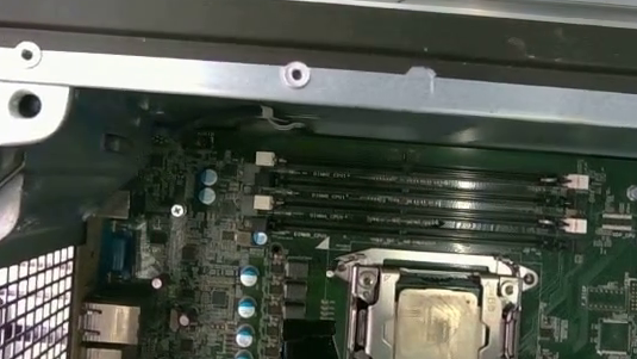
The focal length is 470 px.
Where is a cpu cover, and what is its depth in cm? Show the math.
Location: (372, 309)
Edges: (348, 318), (518, 330)
Apparent span = √((518 - 348)² + (330 - 318)²) = 170 px
Actual span ≈ 8.2 cm
Distance = focal length · actual span / apparent span = 470 · 8.2 / 170 = 22.7 cm
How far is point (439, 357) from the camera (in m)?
0.224
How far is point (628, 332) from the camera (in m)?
0.233
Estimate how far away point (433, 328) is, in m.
0.224
